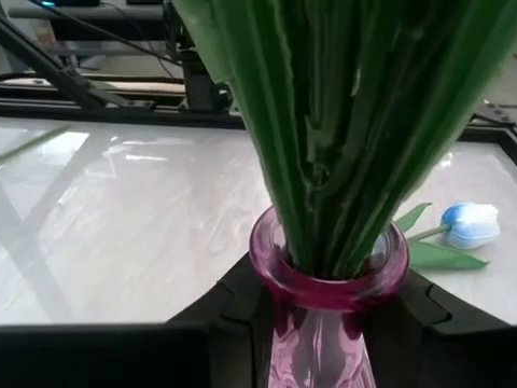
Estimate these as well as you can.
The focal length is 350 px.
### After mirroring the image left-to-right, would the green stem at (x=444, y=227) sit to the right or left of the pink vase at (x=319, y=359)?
left

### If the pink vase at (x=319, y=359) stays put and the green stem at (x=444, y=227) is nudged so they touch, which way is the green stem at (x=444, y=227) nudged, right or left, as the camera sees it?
left

